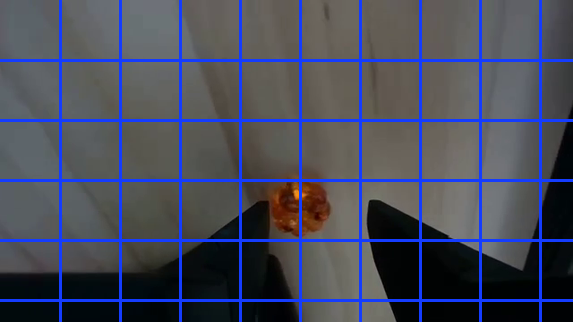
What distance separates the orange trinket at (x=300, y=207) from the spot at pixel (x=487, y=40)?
Looks like 0.087 m.
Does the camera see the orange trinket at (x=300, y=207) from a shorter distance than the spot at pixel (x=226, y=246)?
no
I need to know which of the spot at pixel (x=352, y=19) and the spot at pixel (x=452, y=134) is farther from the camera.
The spot at pixel (x=452, y=134) sits farther back.
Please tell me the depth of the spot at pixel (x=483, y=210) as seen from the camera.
Depth: 0.139 m.
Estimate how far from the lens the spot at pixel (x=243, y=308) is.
Looks like 0.072 m.
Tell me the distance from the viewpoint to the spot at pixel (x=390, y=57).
0.097 m or so.
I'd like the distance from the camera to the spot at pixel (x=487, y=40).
0.098 m or so.
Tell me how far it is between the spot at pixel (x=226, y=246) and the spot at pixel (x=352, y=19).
It comes to 0.075 m.
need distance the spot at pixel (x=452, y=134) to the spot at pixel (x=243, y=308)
Best guess: 0.099 m.
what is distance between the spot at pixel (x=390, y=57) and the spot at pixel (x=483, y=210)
It comes to 0.093 m.
